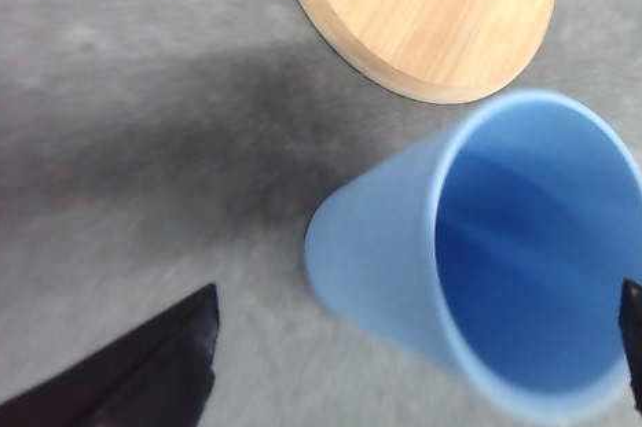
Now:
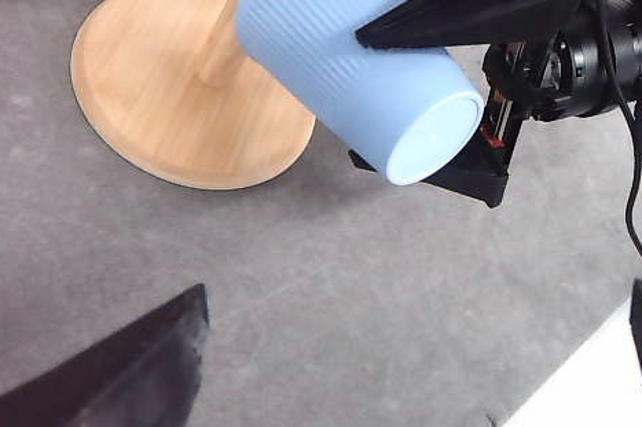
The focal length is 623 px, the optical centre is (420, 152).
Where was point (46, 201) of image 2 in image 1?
[217, 69]
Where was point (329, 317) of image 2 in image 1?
hidden
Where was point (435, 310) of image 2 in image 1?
hidden
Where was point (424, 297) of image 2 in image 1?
hidden
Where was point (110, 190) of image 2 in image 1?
[295, 72]
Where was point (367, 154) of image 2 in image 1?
moved
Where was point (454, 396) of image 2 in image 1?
[631, 424]
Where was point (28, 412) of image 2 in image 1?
on the gripper
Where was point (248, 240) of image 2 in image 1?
hidden
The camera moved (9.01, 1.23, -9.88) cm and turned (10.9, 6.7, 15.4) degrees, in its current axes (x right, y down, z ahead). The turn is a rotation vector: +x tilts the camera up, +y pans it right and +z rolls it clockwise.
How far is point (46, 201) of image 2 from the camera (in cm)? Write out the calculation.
Match in image 1: (217, 69)
Lens distortion: small
With the camera's turn undone = (217, 69) rotated by (-10.9, -6.7, -15.4) degrees = (134, 255)
Parallax in x = 134 - 46 = 88 px
Pixels from centre = 134 - 420 = -286 px
Depth = (focal length * move right - pixels from centre * move ahead) / parallax = (623 * 9.01 - (-286) * (-9.88)) / 88 = (5613.23 - 2825.68) / 88 = 2787.55 / 88 = 31.7 cm
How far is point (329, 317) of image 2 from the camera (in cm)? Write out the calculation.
Match in image 1: hidden, so can't triangulate
Depth ~ 38.0 cm
